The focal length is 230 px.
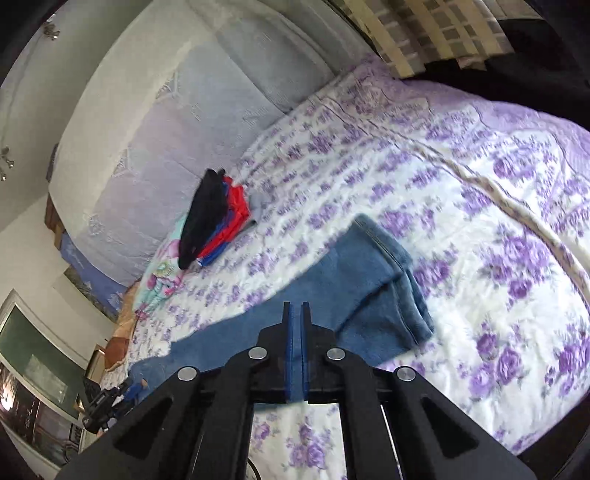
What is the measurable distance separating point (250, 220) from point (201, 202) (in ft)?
0.478

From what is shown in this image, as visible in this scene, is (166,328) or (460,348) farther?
(166,328)

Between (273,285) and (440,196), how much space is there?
0.903 ft

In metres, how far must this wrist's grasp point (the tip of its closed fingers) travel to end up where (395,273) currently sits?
0.094

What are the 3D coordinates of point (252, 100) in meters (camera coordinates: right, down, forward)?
(-0.163, -0.560, 0.693)

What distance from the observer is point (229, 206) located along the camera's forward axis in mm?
578

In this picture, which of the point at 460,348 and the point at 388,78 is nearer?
the point at 460,348

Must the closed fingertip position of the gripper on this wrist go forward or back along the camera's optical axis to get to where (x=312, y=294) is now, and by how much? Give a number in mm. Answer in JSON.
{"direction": "forward", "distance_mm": 125}

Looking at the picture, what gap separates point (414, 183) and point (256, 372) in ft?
1.002

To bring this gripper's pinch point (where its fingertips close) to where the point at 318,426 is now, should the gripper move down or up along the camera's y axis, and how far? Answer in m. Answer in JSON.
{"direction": "down", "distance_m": 0.113}

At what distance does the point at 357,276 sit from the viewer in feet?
0.690

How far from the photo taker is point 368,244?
21.5 cm

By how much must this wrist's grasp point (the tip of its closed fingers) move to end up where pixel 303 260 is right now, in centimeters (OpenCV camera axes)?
(1.0, -2.4, 21.7)

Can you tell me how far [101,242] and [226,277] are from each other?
1170 mm

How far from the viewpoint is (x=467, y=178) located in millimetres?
210

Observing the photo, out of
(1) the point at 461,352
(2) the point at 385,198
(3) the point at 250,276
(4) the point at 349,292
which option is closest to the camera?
(1) the point at 461,352

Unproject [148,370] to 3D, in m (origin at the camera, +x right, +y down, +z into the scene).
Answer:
(-0.346, 0.274, 0.394)

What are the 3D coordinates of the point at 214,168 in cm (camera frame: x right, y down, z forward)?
(-35.3, -36.0, 88.1)

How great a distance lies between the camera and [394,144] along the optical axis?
38.9cm

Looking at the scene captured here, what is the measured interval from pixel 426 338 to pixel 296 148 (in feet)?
2.237

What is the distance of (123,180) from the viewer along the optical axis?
86.4 centimetres

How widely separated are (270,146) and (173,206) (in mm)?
581

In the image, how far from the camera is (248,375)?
0.066m

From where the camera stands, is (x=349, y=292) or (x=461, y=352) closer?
(x=461, y=352)

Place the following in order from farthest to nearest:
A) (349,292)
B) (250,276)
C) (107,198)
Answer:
(107,198)
(250,276)
(349,292)

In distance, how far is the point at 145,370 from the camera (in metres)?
0.397

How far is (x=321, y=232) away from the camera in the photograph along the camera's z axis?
1.191ft
